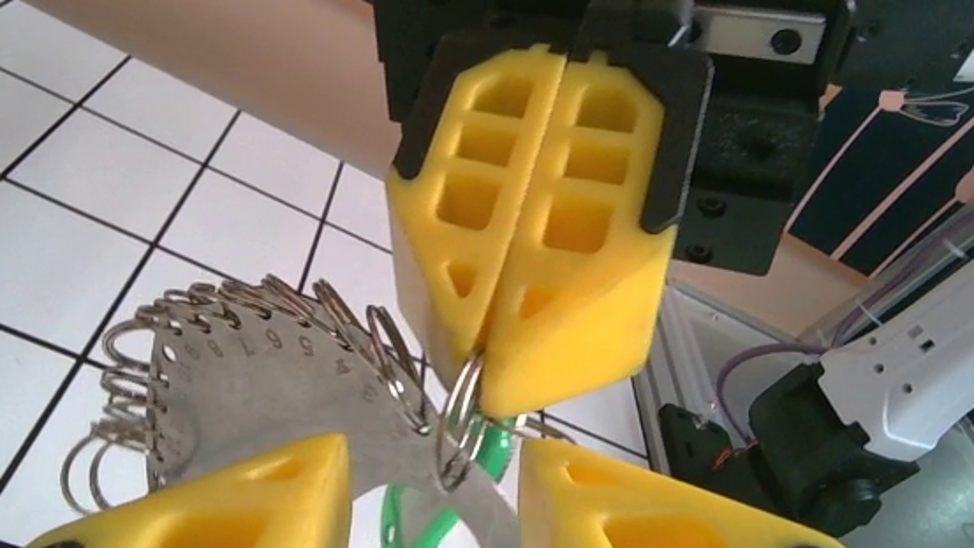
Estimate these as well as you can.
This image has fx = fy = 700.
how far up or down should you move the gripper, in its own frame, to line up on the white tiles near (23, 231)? Down: 117 mm.
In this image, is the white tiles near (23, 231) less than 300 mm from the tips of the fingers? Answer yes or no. No.
